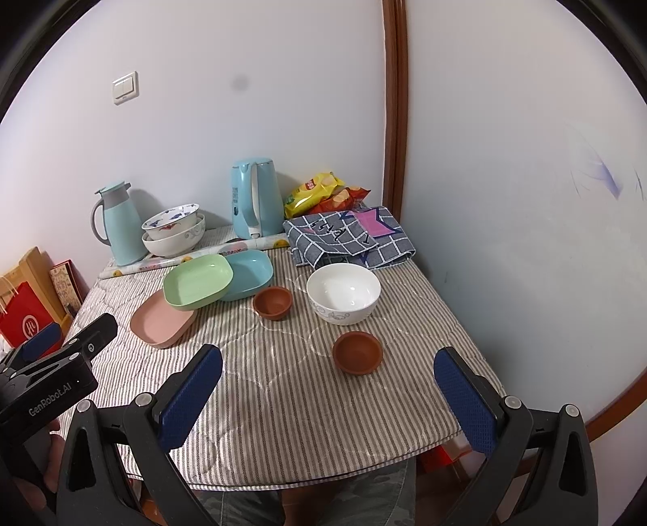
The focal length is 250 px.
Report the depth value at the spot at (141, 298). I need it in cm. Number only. 46.7
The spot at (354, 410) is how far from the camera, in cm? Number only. 30.0
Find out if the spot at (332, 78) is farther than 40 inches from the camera Nope.
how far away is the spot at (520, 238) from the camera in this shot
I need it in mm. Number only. 355
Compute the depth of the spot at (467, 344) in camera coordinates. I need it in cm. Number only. 37.6
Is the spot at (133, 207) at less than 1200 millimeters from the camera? Yep.
